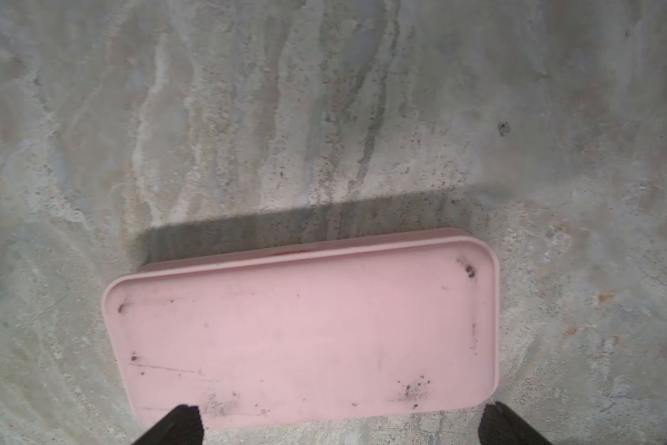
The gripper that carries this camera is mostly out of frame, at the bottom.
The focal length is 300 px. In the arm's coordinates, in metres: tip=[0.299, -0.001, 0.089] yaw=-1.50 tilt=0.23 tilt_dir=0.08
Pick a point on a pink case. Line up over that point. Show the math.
Pink case: at (303, 329)
Where the gripper would land: (332, 336)
Gap right in the image ≈ -0.015 m
Gap up in the image ≈ 0.003 m
Image right, in the arm's axes = (cos(yaw), sin(yaw)) = (cos(-1.50), sin(-1.50)) = (0.071, -0.997)
Image up, in the arm's axes = (-sin(yaw), cos(yaw)) = (0.997, 0.071)
Move = gap right × image right + gap up × image up = -0.015 × (0.071, -0.997) + 0.003 × (0.997, 0.071) = (0.002, 0.015) m
New position = tip + move = (0.299, -0.001) + (0.002, 0.015) = (0.301, 0.014) m
Distance to move = √(0.002² + 0.015²) = 0.015 m
Lined up already (within 0.02 m)? 0.015 < 0.02, so yes
